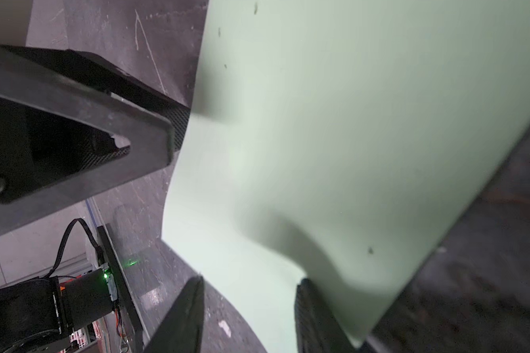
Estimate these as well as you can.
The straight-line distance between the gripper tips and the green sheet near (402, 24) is 8.9 cm.
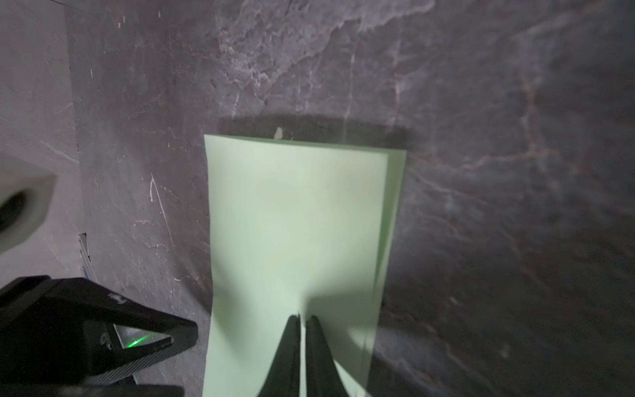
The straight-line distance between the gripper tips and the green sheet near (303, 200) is 5.0 cm.
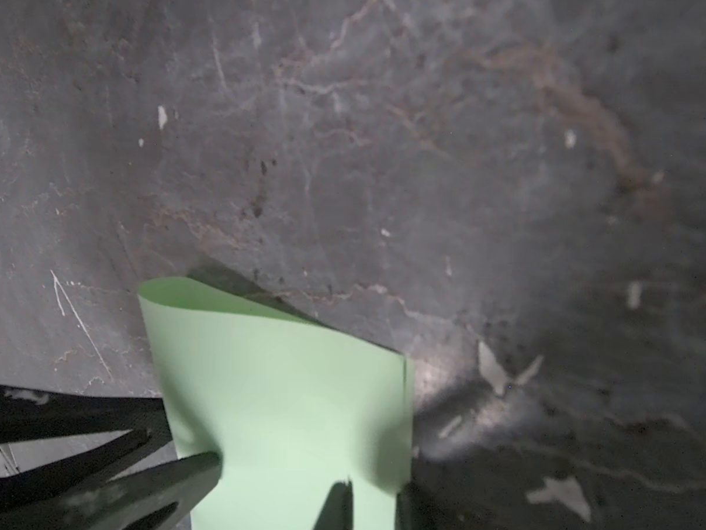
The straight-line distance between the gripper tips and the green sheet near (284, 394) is 3.6 cm.
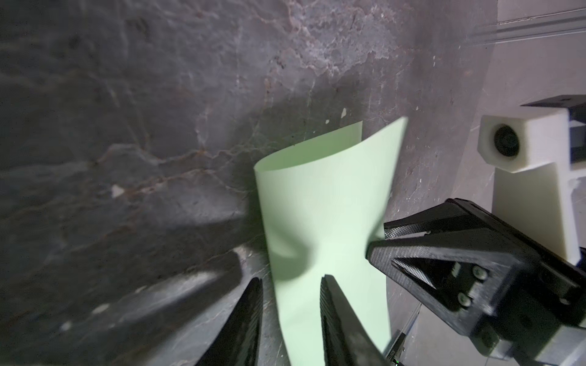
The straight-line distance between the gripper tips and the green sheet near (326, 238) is 3.4 cm.
